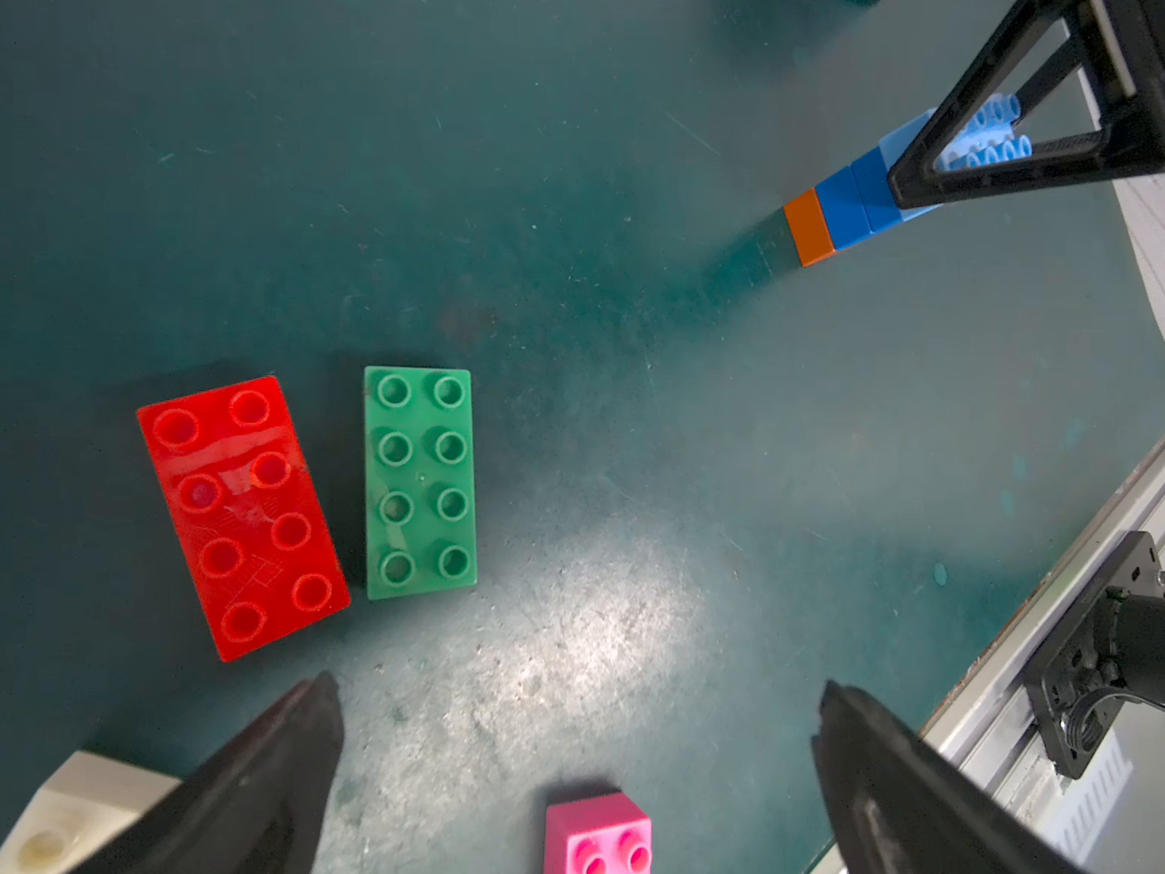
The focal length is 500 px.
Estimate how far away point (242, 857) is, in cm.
6.8
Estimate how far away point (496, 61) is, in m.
0.195
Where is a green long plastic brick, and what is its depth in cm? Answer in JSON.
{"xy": [415, 400], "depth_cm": 15.1}
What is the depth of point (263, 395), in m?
0.135
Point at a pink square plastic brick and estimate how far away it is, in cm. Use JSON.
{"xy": [600, 830], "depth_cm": 15.9}
